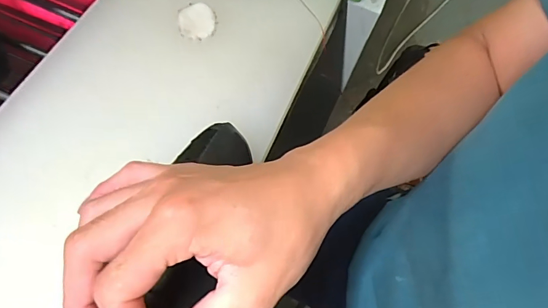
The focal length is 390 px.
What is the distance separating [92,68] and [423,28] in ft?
4.775

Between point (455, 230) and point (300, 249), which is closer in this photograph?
point (300, 249)

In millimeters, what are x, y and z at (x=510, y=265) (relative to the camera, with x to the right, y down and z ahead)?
(142, 67, 232)

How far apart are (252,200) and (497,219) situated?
0.158 m

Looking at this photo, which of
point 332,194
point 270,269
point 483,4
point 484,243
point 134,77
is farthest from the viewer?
point 483,4

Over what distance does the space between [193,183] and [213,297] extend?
0.060 metres

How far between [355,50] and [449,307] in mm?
415

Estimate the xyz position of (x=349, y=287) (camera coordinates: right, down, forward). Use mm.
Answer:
(81, 144, 421)

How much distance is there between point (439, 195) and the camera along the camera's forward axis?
293mm

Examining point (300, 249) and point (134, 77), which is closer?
point (300, 249)

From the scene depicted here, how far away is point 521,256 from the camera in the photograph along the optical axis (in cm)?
22.7

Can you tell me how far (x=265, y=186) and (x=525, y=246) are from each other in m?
0.156

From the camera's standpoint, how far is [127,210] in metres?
0.208

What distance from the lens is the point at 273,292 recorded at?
0.201 metres

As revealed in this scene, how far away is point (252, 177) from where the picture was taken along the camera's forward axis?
0.217 meters

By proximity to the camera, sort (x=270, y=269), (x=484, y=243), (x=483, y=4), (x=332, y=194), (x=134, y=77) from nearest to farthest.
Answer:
1. (x=270, y=269)
2. (x=332, y=194)
3. (x=484, y=243)
4. (x=134, y=77)
5. (x=483, y=4)

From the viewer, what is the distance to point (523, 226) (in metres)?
0.229

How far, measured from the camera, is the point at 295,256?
205 mm

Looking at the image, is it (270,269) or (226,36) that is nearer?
(270,269)

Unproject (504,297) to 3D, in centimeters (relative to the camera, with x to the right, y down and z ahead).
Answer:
(13.8, 8.6, 23.3)

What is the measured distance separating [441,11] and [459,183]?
1.532 meters

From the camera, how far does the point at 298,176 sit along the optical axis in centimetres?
22.2

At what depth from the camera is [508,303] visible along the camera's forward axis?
0.230 m
